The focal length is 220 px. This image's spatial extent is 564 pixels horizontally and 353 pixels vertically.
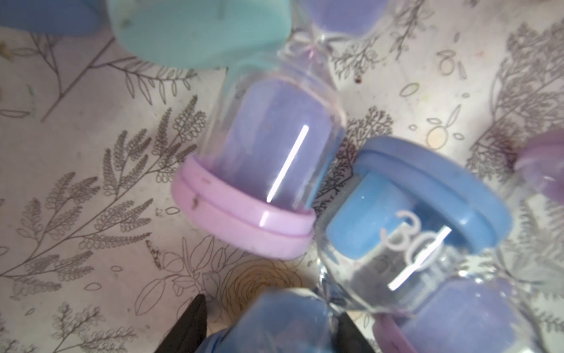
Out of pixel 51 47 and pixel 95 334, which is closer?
pixel 51 47

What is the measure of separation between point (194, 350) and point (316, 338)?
4.5 cm

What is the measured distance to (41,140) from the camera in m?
0.07

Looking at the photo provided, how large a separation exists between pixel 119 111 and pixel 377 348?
148mm

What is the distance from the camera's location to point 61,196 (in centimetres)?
7.7

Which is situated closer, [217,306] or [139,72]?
[139,72]

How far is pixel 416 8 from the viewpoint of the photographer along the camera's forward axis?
8.1 centimetres

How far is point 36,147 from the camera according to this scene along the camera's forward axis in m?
0.07

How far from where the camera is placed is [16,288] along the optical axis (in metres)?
0.08

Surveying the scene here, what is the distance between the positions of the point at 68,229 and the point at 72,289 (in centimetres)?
2.5

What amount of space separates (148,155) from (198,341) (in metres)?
0.07

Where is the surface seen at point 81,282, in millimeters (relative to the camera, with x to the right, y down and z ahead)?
(-84, 42, 84)

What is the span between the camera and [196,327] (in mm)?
79

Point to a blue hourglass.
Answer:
[273, 330]

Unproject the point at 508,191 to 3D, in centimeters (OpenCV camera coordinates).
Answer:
(9.7, 0.6, 10.0)

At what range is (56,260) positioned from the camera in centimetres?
8.1

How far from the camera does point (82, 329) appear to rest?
8.8 centimetres
